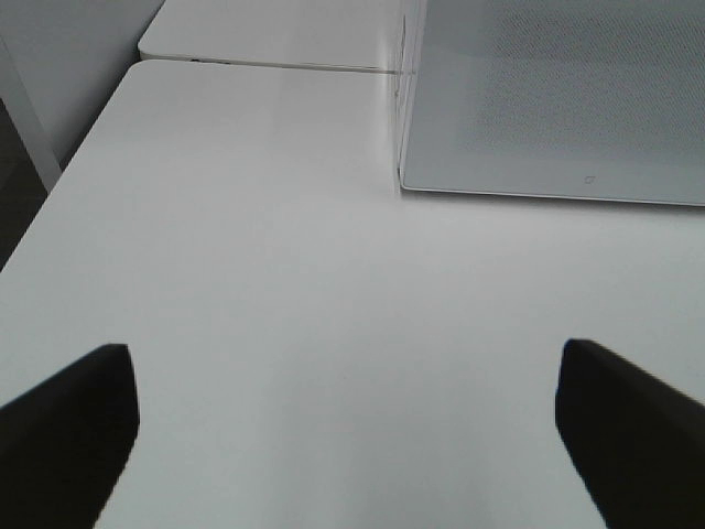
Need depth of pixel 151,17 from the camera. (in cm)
It's 80.7 centimetres away.
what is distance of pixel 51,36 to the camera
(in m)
I'd estimate 0.574 metres.
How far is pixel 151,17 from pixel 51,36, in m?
That's roughly 0.260 metres.
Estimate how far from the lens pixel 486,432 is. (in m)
Depth: 0.385 metres.
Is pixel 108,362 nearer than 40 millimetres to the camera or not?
no
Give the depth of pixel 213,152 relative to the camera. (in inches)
About 23.4 inches from the camera.
